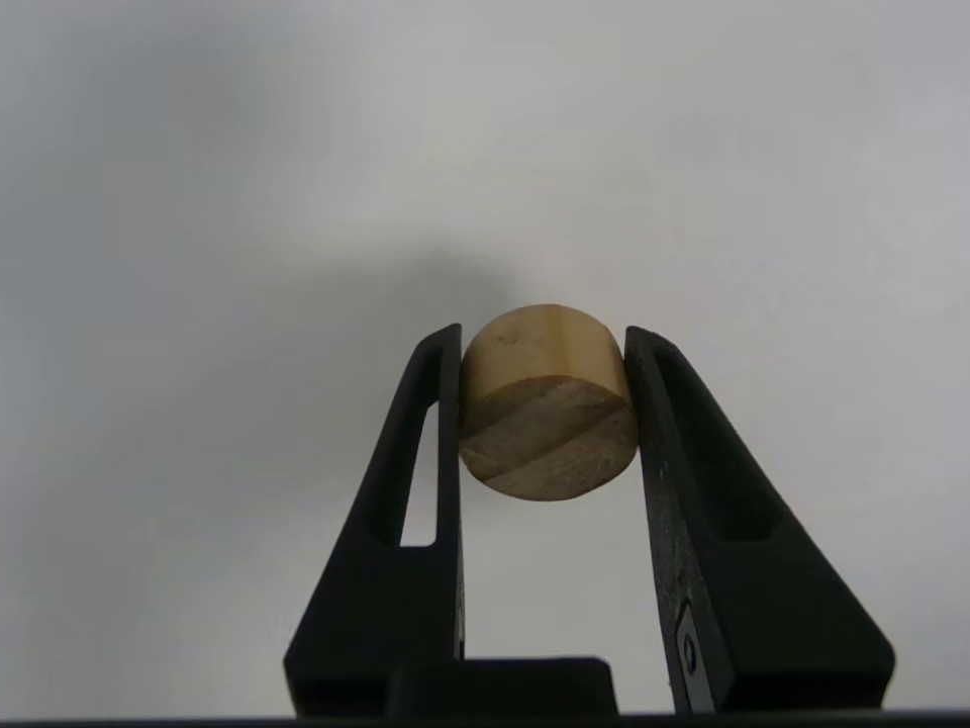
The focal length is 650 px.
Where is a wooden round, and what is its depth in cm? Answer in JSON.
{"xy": [547, 413], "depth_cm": 11.7}
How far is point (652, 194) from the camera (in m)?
0.163
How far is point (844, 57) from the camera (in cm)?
14.9
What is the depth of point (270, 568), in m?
0.214
